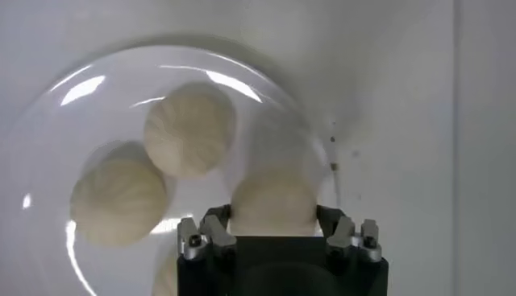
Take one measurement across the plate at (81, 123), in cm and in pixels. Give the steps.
Physical span ≈ 21.1 cm
Opposite edges: (88, 64), (173, 242)
Span in the image = √((173 - 88)² + (242 - 64)²) = 197 px
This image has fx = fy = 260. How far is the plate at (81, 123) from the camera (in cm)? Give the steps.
Depth = focal length · physical span / span in the image = 260 · 21.1 / 197 = 27.8 cm
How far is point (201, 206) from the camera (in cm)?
29.8
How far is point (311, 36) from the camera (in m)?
0.320
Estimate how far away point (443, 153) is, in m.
0.342
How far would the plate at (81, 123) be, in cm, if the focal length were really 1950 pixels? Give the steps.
Depth = focal length · physical span / span in the image = 1950 · 21.1 / 197 = 208.9 cm
